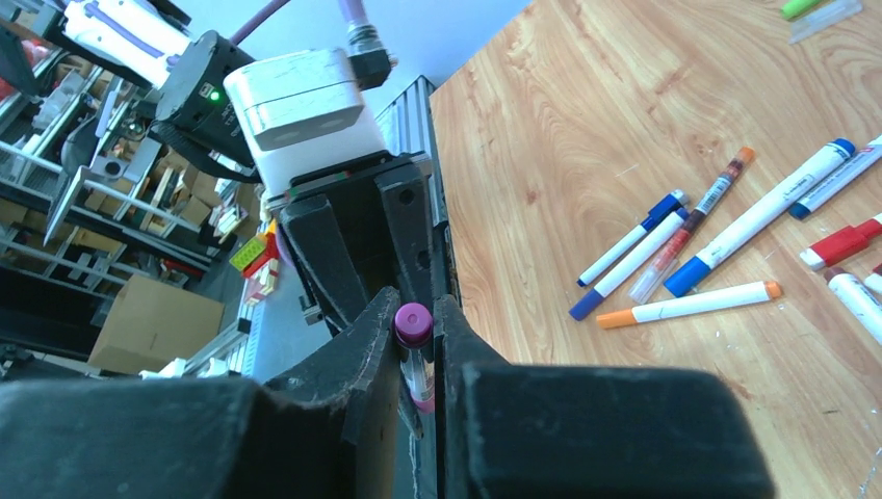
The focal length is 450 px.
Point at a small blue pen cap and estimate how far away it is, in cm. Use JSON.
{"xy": [693, 270], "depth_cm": 31.7}
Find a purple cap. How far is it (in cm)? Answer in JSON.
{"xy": [414, 321], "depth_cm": 11.6}
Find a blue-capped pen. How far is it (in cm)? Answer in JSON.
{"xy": [675, 200], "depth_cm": 35.1}
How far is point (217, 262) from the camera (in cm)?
441.1
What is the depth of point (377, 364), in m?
0.086
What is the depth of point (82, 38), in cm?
36.9
